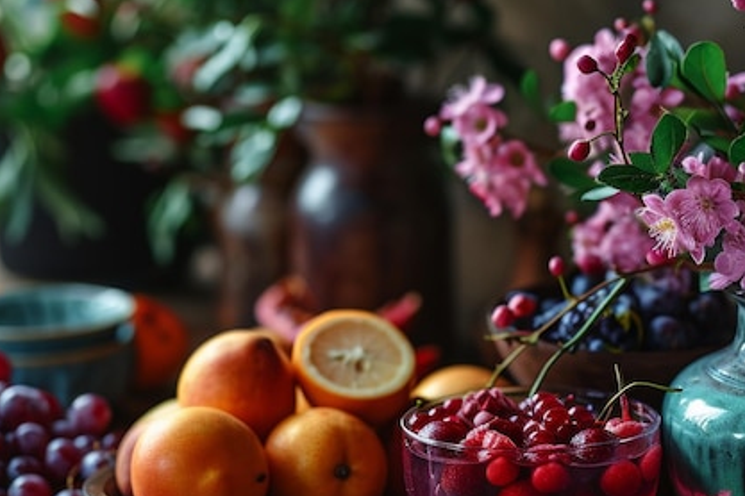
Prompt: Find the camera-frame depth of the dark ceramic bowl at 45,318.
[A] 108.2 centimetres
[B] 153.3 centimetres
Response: [B] 153.3 centimetres

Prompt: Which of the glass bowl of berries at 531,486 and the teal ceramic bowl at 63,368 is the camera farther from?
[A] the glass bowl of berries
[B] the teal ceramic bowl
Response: [B] the teal ceramic bowl

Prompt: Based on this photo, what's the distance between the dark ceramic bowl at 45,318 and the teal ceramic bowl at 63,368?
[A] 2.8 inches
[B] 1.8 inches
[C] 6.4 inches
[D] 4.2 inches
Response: [D] 4.2 inches

